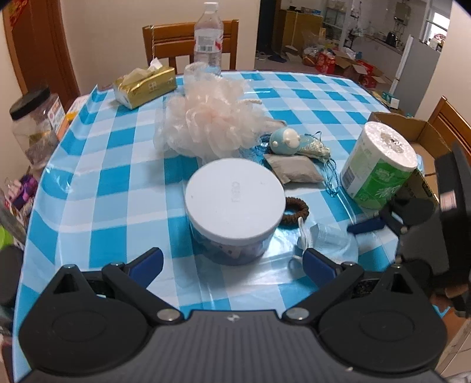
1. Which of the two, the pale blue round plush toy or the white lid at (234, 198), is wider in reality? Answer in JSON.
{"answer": "white lid"}
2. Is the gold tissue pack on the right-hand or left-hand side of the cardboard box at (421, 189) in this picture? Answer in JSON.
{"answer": "left"}
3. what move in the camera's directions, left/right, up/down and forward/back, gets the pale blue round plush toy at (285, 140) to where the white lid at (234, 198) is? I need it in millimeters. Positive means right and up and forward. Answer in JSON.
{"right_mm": -76, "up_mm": -87, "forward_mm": -105}
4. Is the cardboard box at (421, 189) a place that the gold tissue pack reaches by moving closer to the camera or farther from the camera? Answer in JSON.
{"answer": "closer"}
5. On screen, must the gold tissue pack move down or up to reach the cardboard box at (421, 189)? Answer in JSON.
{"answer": "down"}
